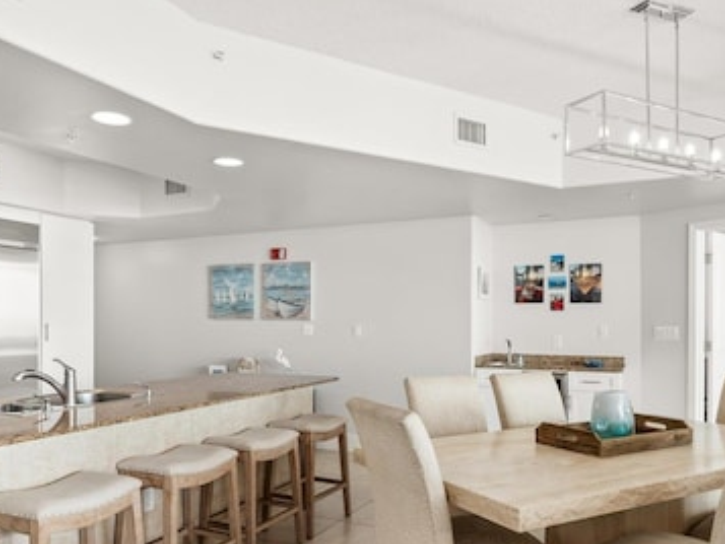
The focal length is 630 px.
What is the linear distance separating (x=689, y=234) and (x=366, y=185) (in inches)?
105

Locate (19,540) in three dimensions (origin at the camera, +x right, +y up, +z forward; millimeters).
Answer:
(-1285, -1007, 2221)

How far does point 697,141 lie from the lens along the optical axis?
4.08 m

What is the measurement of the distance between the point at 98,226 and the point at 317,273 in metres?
2.14

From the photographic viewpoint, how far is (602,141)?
260 cm

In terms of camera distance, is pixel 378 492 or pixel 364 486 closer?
pixel 378 492

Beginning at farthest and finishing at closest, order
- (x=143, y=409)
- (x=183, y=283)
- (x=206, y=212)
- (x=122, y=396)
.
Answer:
(x=183, y=283) > (x=206, y=212) > (x=122, y=396) > (x=143, y=409)

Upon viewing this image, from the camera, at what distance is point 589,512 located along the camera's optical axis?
1801 mm

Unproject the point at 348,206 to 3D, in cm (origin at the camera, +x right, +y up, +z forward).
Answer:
(-12, 50, 501)

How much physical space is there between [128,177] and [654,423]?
15.3 feet

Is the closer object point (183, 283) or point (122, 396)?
point (122, 396)

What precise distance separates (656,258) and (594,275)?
1.73 feet

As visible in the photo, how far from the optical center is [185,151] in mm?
3432

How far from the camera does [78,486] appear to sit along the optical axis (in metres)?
2.16

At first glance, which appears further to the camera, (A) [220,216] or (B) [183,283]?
(B) [183,283]

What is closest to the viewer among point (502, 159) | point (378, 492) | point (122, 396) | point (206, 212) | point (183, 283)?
point (378, 492)

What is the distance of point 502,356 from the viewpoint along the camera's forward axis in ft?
18.5

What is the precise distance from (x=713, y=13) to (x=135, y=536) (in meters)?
3.27

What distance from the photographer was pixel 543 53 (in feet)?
10.9

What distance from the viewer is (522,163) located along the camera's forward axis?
416cm

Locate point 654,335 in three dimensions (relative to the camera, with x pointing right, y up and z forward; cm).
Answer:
(241, -55, 524)

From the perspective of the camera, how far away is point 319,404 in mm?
5876

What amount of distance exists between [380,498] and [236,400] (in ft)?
4.83
